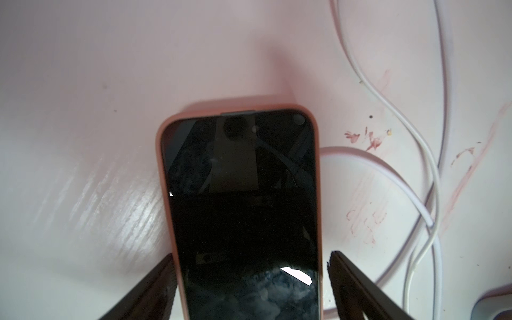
The lateral shift required before the jaws line up with the pink-cased phone is 0.9in to the left.
To be level with the pink-cased phone, the gripper must still advance 1.0in.
In gripper coordinates, the vertical delta from the gripper's pointing axis to the pink-cased phone is 2.7in up.
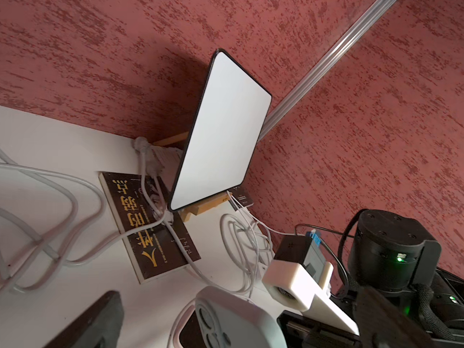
The lateral shift required before the jaws line up with the book seen at x=156, y=257 is 5.6in to the left.
To be level with the book seen at x=156, y=257, the gripper must still advance 9.6in.
